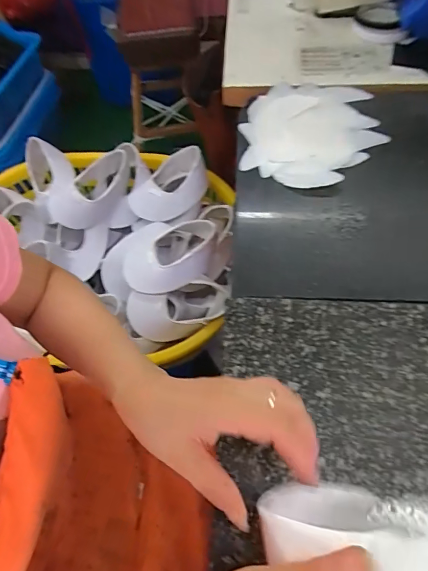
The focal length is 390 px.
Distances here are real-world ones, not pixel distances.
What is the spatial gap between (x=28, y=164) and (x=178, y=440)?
2.458 feet

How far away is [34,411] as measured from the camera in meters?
0.280

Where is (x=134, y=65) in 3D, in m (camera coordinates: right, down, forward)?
(-0.255, -0.710, 1.258)

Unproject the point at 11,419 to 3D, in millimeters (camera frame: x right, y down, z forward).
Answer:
(-136, 90, 262)

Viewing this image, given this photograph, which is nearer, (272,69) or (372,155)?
(372,155)

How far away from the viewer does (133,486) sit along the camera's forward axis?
0.449 metres

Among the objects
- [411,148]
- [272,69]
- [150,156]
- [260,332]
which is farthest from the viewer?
[150,156]

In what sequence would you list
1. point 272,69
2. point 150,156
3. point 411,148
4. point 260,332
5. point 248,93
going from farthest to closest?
1. point 150,156
2. point 272,69
3. point 248,93
4. point 411,148
5. point 260,332

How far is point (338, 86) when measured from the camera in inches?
25.14

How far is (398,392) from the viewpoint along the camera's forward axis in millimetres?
371

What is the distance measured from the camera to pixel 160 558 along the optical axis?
409 millimetres

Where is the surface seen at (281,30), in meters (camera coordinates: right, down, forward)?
(0.128, -0.486, 0.742)

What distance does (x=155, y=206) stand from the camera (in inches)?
30.37

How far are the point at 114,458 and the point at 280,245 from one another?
432 mm

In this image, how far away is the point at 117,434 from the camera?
456 millimetres

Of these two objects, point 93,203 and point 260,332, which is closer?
point 260,332

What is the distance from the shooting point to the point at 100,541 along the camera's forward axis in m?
0.388

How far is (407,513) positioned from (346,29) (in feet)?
2.692

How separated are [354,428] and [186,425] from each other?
180mm

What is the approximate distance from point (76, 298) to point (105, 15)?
4.772 feet

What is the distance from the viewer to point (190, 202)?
76.6cm

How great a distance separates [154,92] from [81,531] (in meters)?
1.537

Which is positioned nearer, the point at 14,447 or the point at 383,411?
the point at 14,447
